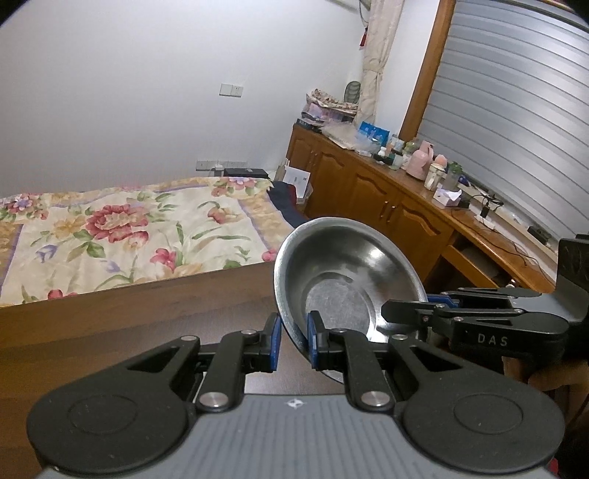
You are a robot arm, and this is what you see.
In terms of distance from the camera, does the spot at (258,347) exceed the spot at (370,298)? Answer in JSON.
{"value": false}
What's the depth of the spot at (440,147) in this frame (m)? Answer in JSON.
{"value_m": 1.56}
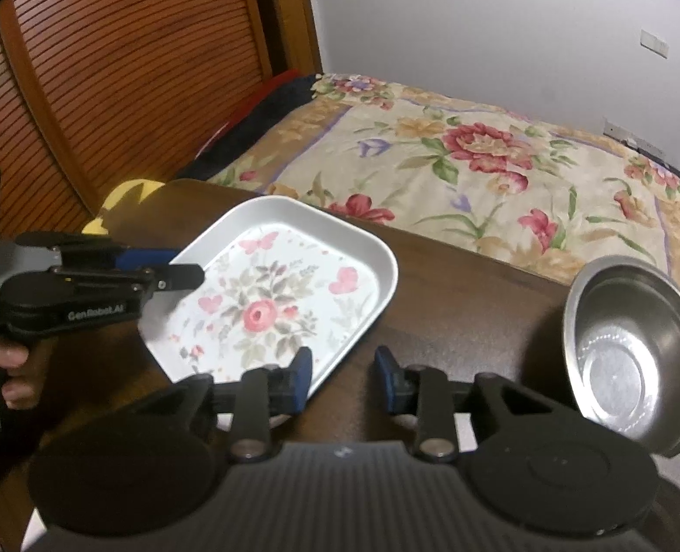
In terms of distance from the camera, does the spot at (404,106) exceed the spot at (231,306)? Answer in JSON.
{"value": true}
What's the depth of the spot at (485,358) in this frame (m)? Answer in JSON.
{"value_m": 0.16}
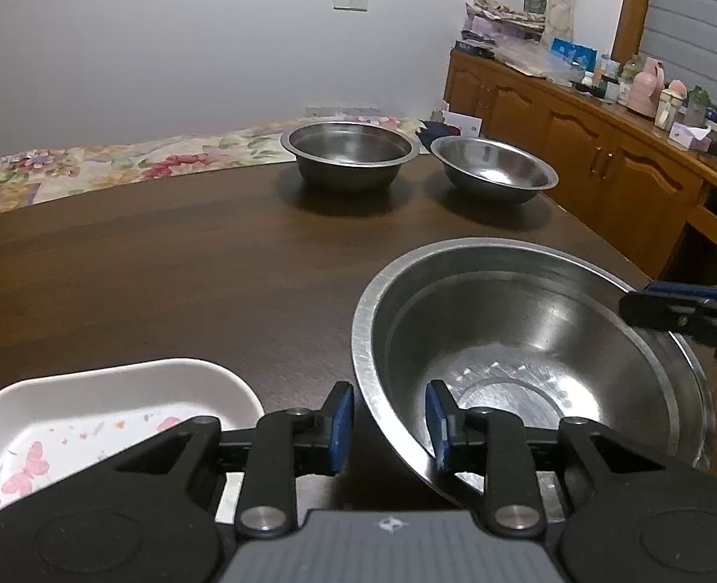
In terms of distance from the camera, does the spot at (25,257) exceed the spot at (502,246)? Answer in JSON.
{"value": true}
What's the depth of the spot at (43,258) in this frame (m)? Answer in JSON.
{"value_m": 0.28}
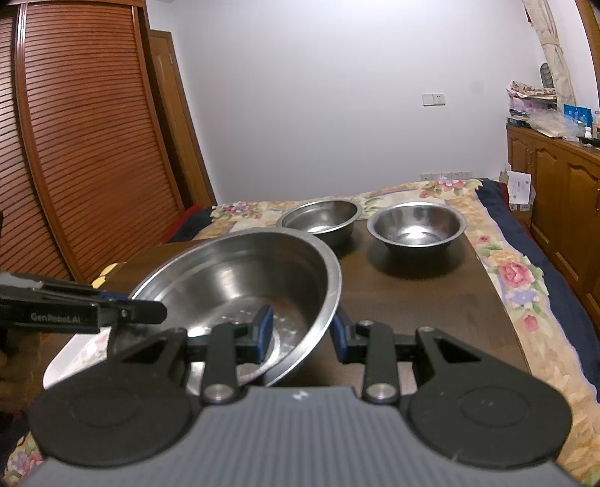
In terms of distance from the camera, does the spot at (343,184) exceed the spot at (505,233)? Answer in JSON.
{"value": true}
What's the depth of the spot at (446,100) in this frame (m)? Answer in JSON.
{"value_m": 1.58}
